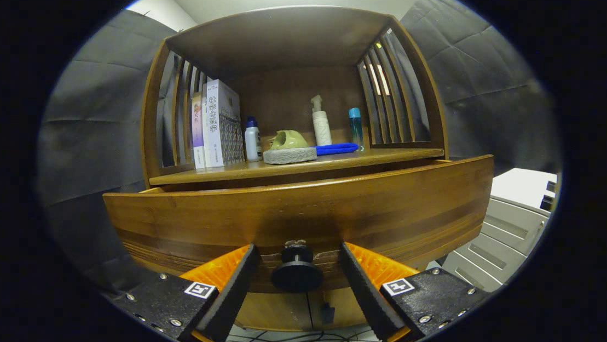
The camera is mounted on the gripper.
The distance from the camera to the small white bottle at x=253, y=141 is 17.6 inches.
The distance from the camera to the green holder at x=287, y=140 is 10.9 inches.
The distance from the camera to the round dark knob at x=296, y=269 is 4.3 inches.
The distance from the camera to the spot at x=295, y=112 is 22.4 inches.
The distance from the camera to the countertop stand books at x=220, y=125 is 14.9 inches.
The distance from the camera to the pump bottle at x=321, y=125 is 19.4 inches.
